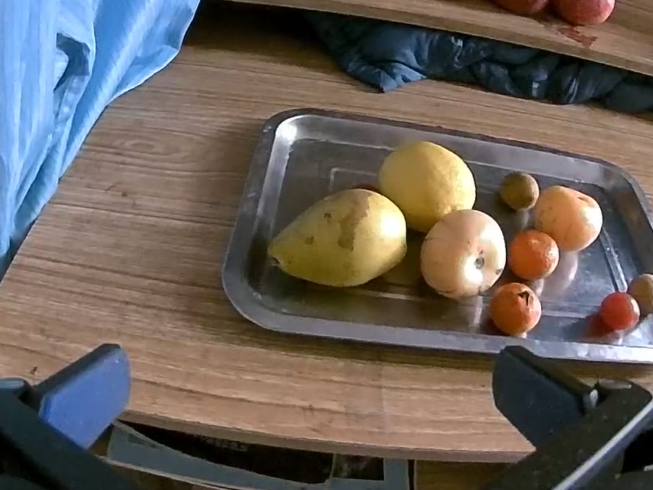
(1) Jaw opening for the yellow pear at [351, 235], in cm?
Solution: approximately 6.6 cm
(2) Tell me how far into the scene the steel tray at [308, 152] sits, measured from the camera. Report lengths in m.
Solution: approximately 0.412 m
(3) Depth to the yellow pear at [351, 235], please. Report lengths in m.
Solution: approximately 0.291 m
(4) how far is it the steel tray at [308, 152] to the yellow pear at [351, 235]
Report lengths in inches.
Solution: approximately 5.3 in
